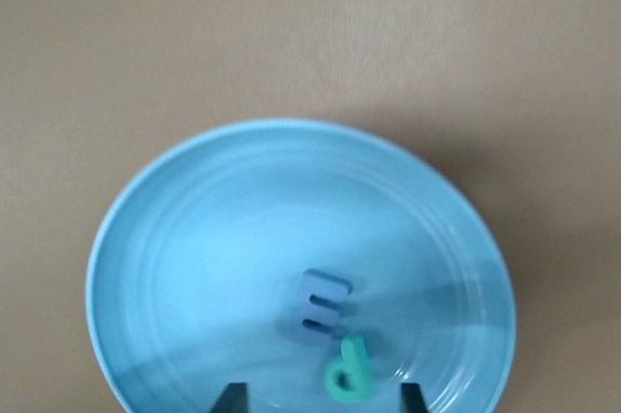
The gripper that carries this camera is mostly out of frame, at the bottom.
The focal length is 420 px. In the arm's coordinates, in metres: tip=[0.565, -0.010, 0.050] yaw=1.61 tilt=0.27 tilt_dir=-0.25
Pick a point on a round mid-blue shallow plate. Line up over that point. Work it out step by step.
Round mid-blue shallow plate: pixel (206, 245)
Where the gripper would land: (335, 339)
Gap right in the picture ~ -0.061 m
Gap up in the picture ~ 0.047 m
Picture right, in the arm's axes = (cos(yaw), sin(yaw)) = (cos(1.61), sin(1.61)) = (-0.039, 0.999)
Picture up, in the arm's axes = (-sin(yaw), cos(yaw)) = (-0.999, -0.039)
Move = gap right * picture right + gap up * picture up = -0.061 * (-0.039, 0.999) + 0.047 * (-0.999, -0.039) = (-0.045, -0.063) m
Target = tip + move = (0.565, -0.010) + (-0.045, -0.063) = (0.520, -0.073) m
Length of the move = sqrt((-0.045)**2 + (-0.063)**2) = 0.077 m
Lined up before the move (within 0.02 m)? 0.077 >= 0.02, so no
